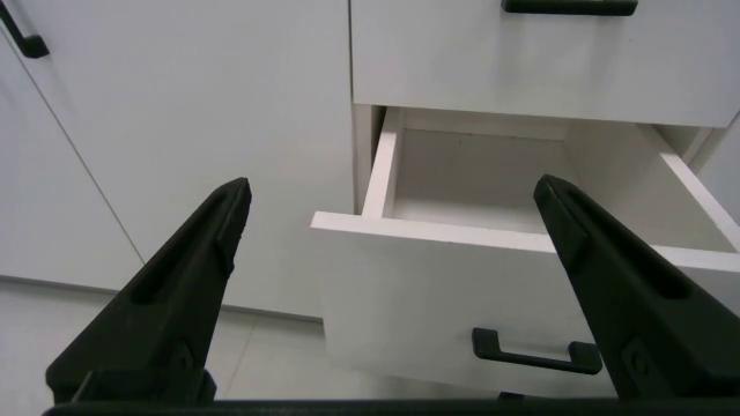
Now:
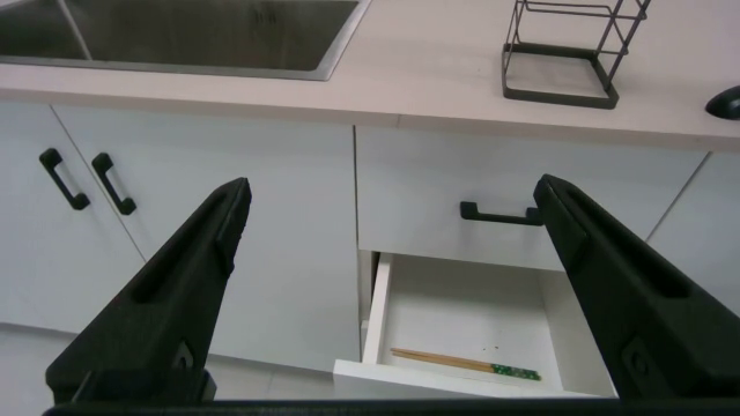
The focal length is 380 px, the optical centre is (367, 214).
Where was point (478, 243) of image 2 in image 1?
[523, 80]
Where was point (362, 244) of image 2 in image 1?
[359, 95]
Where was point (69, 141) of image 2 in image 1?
out of view
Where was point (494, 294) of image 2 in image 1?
[530, 202]
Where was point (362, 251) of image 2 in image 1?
[359, 105]
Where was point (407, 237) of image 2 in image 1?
[422, 76]
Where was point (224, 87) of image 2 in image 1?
out of view
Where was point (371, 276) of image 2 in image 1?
[372, 156]
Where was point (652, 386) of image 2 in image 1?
on the gripper
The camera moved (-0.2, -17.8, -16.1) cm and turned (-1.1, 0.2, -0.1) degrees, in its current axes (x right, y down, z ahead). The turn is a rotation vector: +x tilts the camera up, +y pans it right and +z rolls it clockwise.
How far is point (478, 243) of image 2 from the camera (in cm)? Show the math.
In image 1: (523, 80)
Lens distortion: small
Corrected for the turn = (523, 80) rotated by (1.1, -0.2, 0.1) degrees = (523, 72)
Disparity in y = 72 - 243 = -171 px
Pixels from centre = 72 - 214 = -142 px
Depth = (focal length · move down - pixels from centre · move ahead) / disparity = (380 · (-17.8) - (-142) · (-16.1)) / (-171) = (-6764 - 2286.2) / (-171) = -9050.2 / (-171) = 52.9 cm
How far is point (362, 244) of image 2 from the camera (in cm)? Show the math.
In image 1: (359, 95)
Lens distortion: small
Corrected for the turn = (359, 95) rotated by (1.1, -0.2, 0.1) degrees = (358, 87)
Disparity in y = 87 - 244 = -157 px
Pixels from centre = 87 - 214 = -127 px
Depth = (focal length · move down - pixels from centre · move ahead) / disparity = (380 · (-17.8) - (-127) · (-16.1)) / (-157) = (-6764 - 2044.7) / (-157) = -8808.7 / (-157) = 56.1 cm
